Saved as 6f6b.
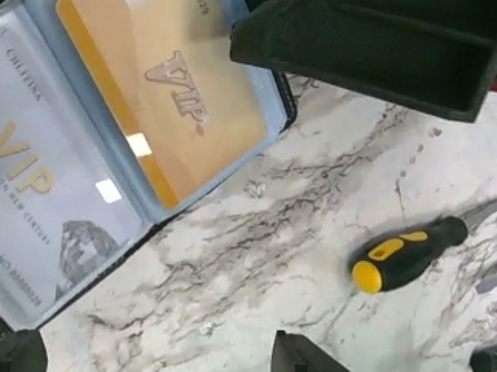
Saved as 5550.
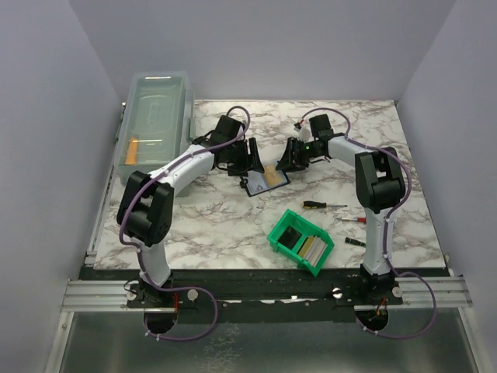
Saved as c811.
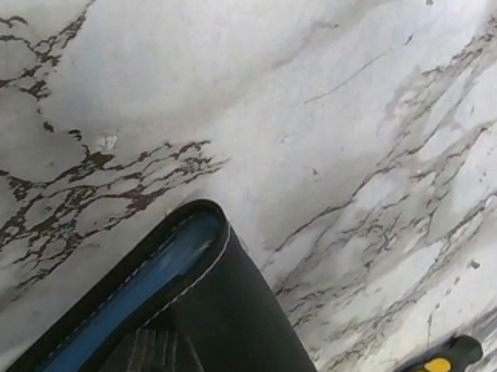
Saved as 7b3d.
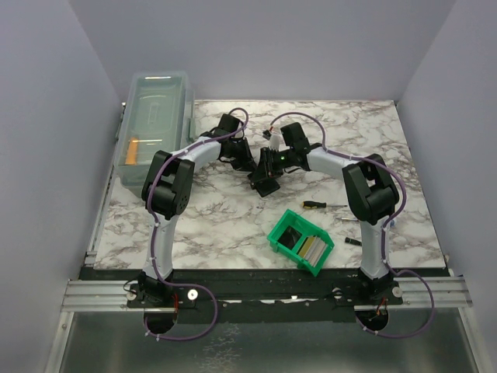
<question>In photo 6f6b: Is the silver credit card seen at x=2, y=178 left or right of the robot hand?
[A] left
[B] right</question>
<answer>A</answer>
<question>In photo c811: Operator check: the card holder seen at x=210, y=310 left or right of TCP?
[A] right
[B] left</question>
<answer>A</answer>
